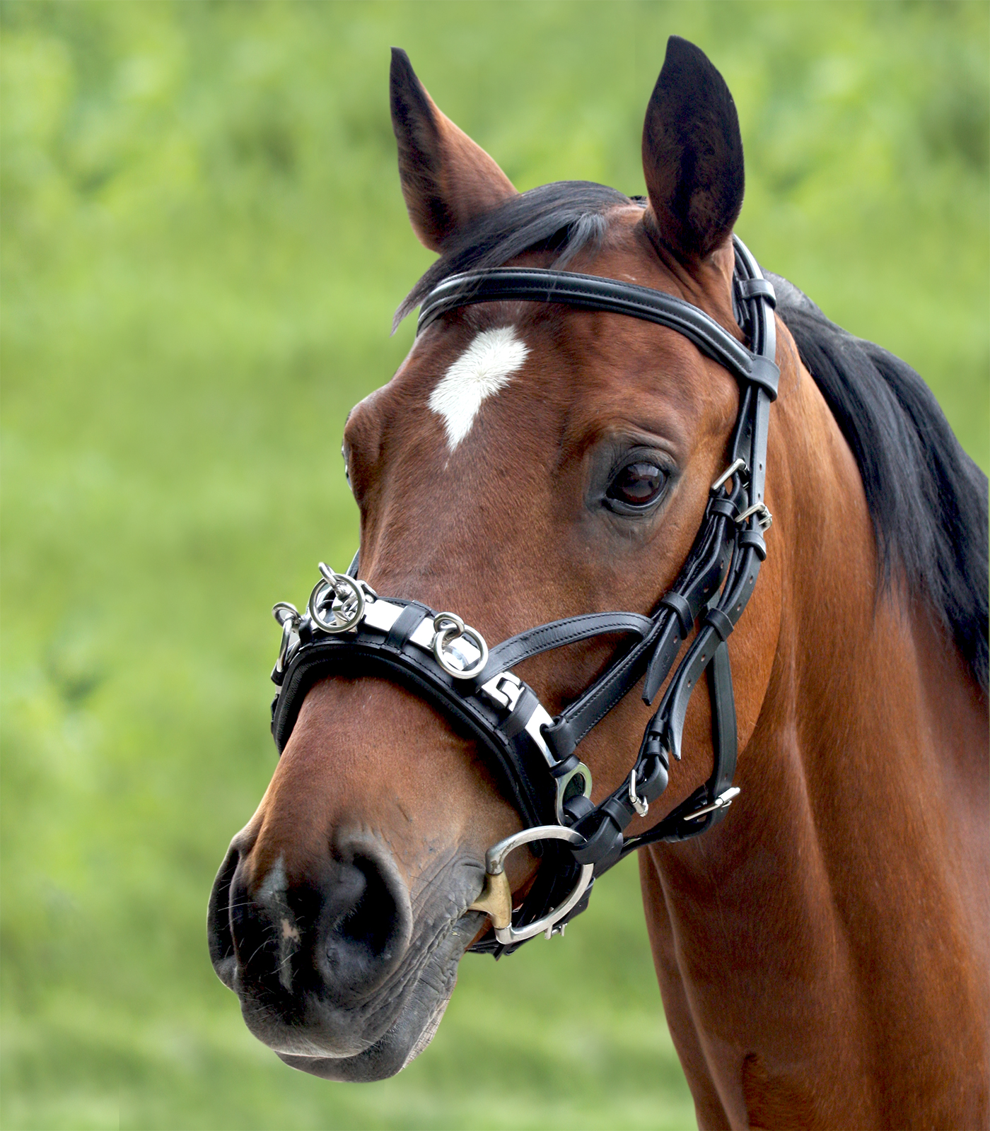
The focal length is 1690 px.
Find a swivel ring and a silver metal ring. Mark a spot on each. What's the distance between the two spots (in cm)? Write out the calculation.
Swivel ring: at (336, 602), depth: about 99.6 cm
Silver metal ring: at (499, 871), depth: about 98.3 cm
Difference across the image: about 18.4 cm
Depth difference = 99.6 - 98.3 = 1.3 cm
Straight-line distance = sqrt(difference across the image^2 + depth difference^2) = sqrt(18.4^2 + 1.3^2) = 18.4 cm
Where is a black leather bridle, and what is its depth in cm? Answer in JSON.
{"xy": [650, 652], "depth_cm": 103.2}
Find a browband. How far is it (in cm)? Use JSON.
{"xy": [614, 305], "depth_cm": 106.5}
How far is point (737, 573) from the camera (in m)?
1.066
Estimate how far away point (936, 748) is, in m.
1.225
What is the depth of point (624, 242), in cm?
112.1
